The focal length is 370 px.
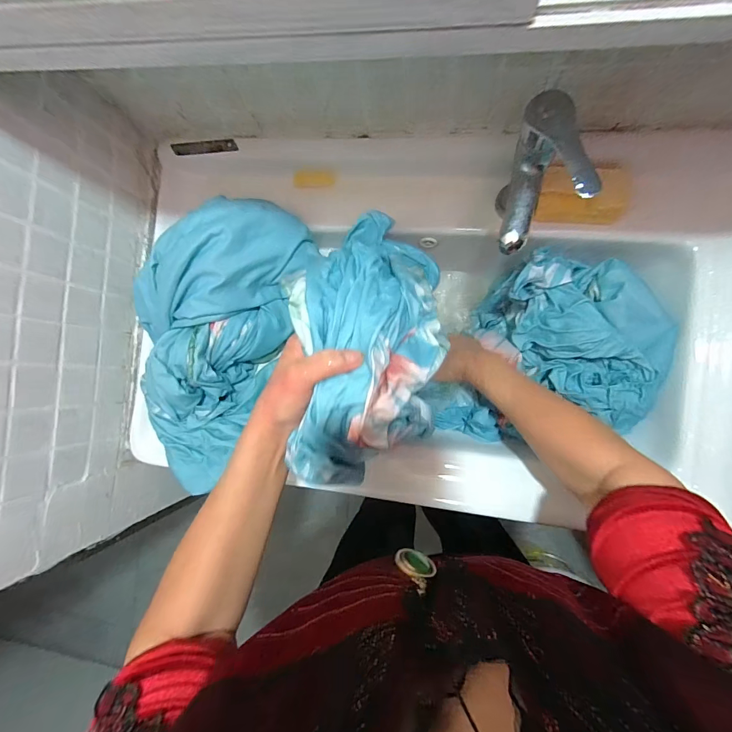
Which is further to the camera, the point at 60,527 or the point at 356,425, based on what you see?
the point at 60,527

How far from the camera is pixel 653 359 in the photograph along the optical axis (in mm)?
476

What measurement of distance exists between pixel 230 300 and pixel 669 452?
0.602m

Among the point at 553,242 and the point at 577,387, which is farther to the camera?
the point at 553,242

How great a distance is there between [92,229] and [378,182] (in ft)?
1.279

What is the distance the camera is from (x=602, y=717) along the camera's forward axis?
0.572 ft

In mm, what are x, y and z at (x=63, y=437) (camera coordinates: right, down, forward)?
(-366, 86, 443)

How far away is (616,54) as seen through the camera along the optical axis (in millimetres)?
338

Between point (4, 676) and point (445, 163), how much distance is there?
6.746ft

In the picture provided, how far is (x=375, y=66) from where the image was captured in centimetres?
38.5

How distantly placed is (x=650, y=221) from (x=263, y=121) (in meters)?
0.531

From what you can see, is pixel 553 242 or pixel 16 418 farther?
pixel 553 242

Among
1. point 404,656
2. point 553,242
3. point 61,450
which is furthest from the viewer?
point 553,242

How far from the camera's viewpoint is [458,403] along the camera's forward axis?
0.555 metres

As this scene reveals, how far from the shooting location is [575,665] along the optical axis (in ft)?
0.654

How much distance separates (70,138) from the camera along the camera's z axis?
417 mm

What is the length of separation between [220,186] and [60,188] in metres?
0.195

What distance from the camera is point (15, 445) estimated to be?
0.390m

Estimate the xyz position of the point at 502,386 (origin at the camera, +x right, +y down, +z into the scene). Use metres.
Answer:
(0.166, 0.025, 0.443)

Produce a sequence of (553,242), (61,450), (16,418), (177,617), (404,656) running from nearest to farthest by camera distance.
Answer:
(404,656) → (177,617) → (16,418) → (61,450) → (553,242)

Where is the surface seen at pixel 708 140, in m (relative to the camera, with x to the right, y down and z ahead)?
(0.405, -0.267, 0.433)

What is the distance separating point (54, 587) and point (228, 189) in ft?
6.323

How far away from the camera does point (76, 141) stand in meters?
0.424
